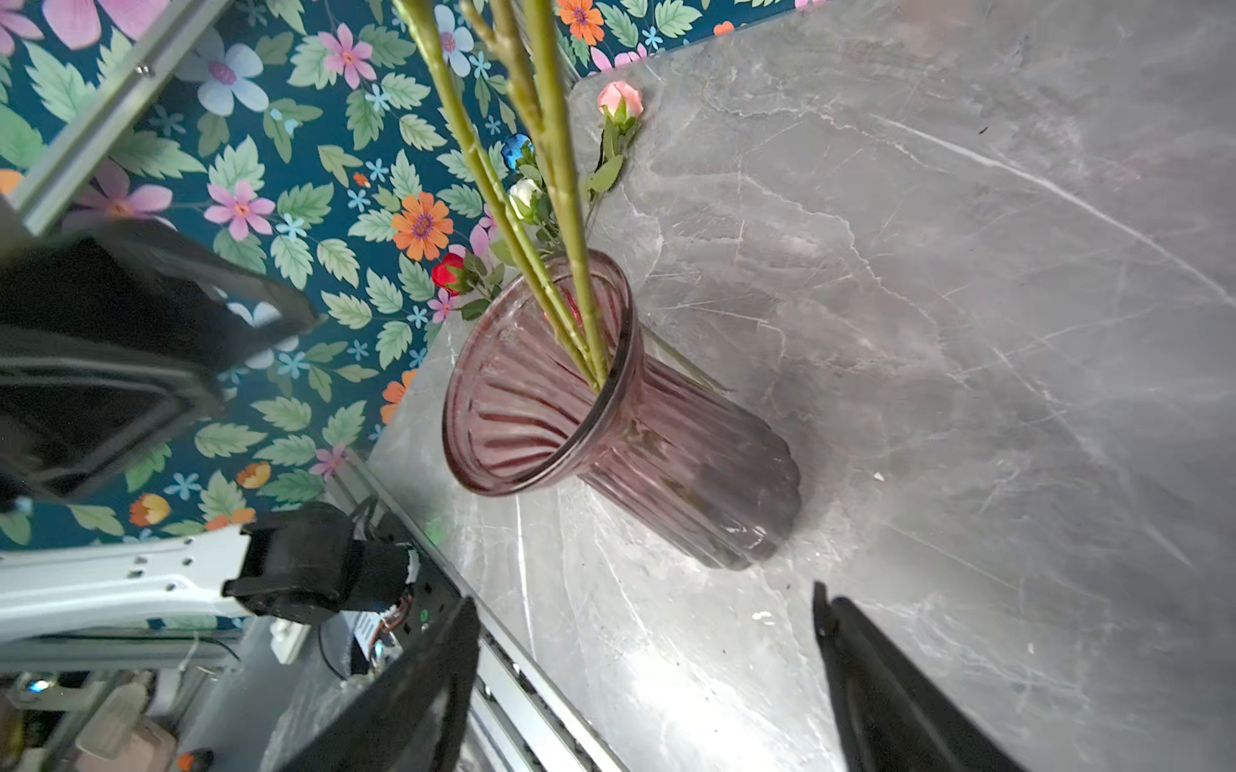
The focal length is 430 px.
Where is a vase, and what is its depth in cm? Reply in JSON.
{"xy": [667, 448], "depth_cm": 19.5}
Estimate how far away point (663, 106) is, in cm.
59.5
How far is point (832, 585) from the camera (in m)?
0.268
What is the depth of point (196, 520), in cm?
61.4
